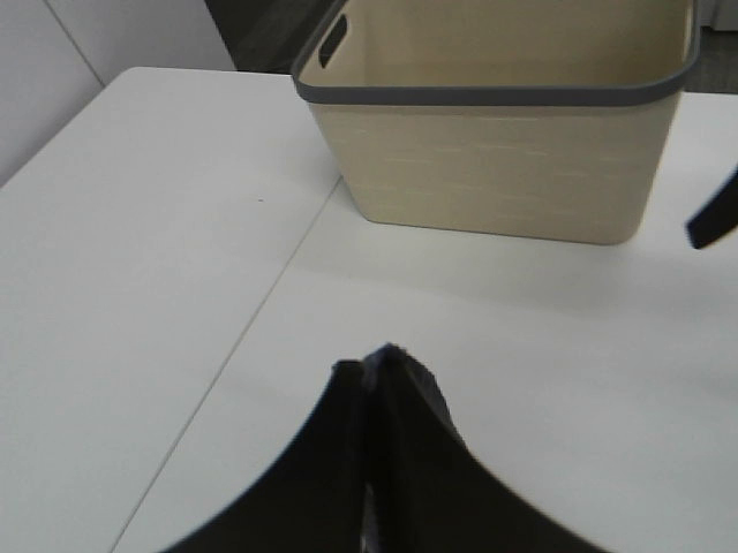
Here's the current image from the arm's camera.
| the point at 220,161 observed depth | 859 mm |
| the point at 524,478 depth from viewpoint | 470 mm |
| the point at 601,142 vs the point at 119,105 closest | The point at 601,142 |
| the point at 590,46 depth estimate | 651 mm |
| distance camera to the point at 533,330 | 552 mm |
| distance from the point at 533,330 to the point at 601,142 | 186 mm |
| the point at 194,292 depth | 700 mm |
